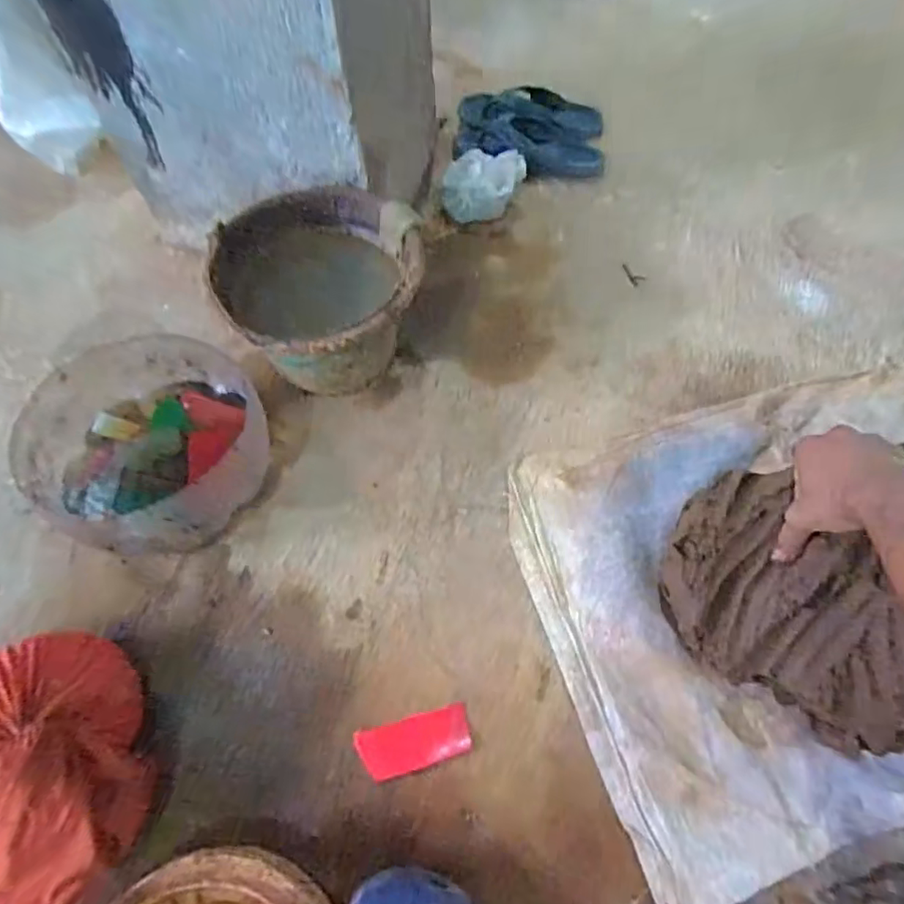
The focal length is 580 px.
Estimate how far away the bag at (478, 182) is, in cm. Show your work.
Endpoints: (442, 178), (525, 178)
Real size ≈ 13.0 cm
Apparent size = 525 − 442 = 83 px
Depth = focal length × real size ÷ apparent size = 580 × 13.0 ÷ 83 = 90.8 cm
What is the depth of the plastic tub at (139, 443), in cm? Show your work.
Endpoints: (8, 445), (271, 445)
Real size ≈ 30.1 cm
Apparent size = 271 − 8 = 263 px
Depth = focal length × real size ÷ apparent size = 580 × 30.1 ÷ 263 = 66.4 cm
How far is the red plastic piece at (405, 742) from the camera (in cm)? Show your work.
Endpoints: (359, 759), (470, 726)
Real size ≈ 11.2 cm
Apparent size = √((470 − 359)² + (759 − 726)²) = 116 px
Depth = focal length × real size ÷ apparent size = 580 × 11.2 ÷ 116 = 56.0 cm
